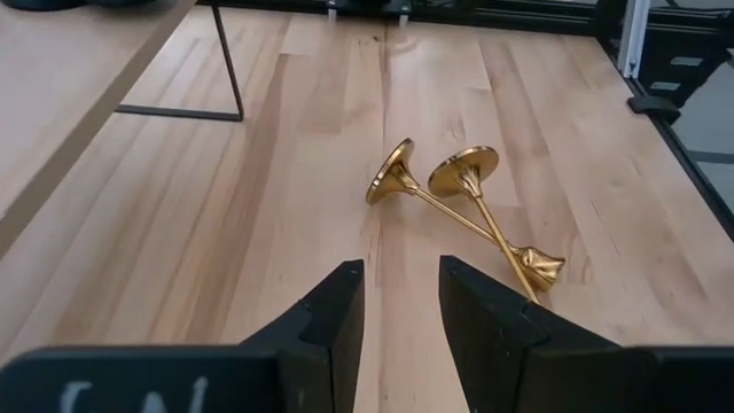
Input: Between the point at (545, 189) and the point at (114, 34), which is nearer the lens?
Output: The point at (114, 34).
Input: Checking: how far is the point at (187, 304) from my camera right now in mm? No need to be exact.
Output: Approx. 272 millimeters.
Input: Could you estimate how far the point at (587, 275) is from the camera in mm? No need to be exact.
Output: Approx. 312 millimeters.
Input: Taking depth into account, what's the distance between the point at (545, 189) and the point at (114, 34) in mm? No need to be exact.
Output: Approx. 372 millimeters.
Input: Tell me the distance from the viewpoint to the point at (526, 59). Measure in mm. No need to be exact.
Output: Approx. 518 millimeters.
Input: the point at (526, 99) or the point at (235, 225) nearer to camera
Output: The point at (235, 225).
Input: Kindly provide the distance between the point at (526, 99) and the point at (587, 275). Measure in mm. No need to be exact.
Output: Approx. 244 millimeters.
